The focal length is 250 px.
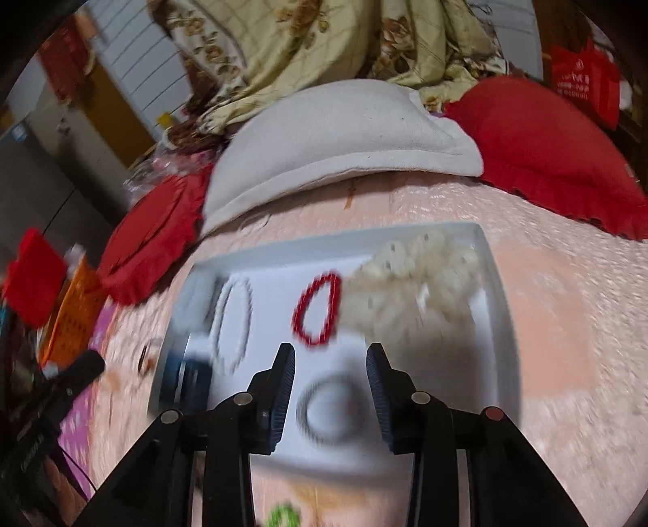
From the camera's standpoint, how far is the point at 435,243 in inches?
7.73

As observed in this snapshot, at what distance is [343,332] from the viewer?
0.705ft

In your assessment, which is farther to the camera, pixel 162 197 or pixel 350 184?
pixel 162 197

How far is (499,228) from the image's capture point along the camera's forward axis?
0.211 meters

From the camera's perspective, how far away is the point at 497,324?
162 millimetres

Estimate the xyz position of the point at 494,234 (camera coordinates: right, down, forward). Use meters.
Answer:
(0.173, -0.055, 0.210)

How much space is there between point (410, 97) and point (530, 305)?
1.371ft

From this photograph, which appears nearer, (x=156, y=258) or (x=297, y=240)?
(x=297, y=240)

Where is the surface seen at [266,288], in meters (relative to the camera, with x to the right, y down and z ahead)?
(-0.067, 0.000, 0.274)

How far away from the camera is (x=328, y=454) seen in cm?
16.2

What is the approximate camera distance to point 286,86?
1.809ft

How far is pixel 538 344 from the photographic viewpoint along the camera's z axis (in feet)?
0.481

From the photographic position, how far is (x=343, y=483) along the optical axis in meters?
0.148

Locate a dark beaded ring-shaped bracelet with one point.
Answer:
(325, 409)

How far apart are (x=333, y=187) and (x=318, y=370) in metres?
0.249

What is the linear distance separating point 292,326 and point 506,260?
0.217 m

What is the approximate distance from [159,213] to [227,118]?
44.6 cm

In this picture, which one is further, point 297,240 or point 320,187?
point 320,187
